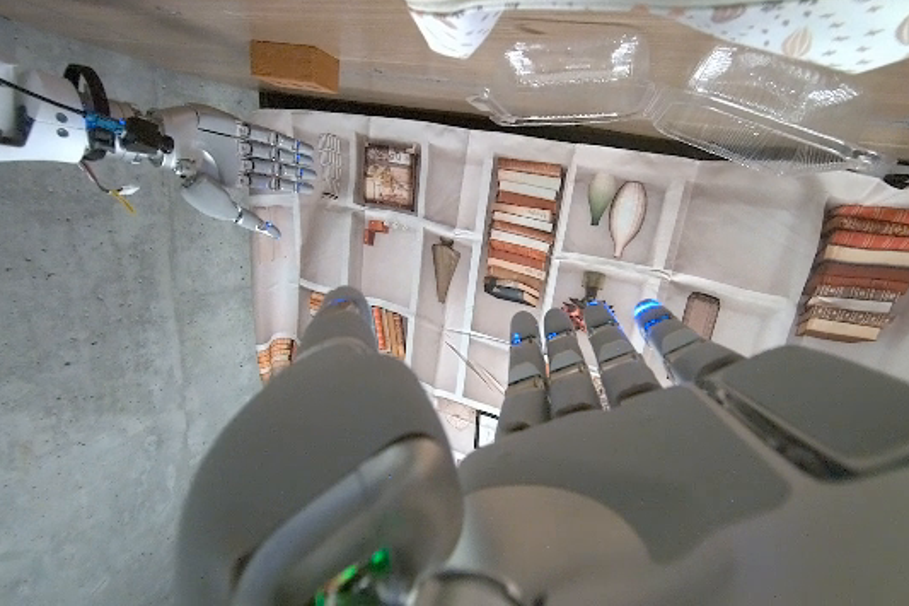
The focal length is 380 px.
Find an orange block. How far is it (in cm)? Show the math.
Position in the image: (297, 64)
Endpoints: (249, 62), (340, 72)
Size in the image = √((340 − 249)² + (72 − 62)²) = 92 px
Real size ≈ 11.5 cm
Distance = focal length × real size ÷ size in the image = 380 × 11.5 ÷ 92 = 47.5 cm
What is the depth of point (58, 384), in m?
0.812
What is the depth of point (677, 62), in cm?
31.9
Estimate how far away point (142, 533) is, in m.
1.062
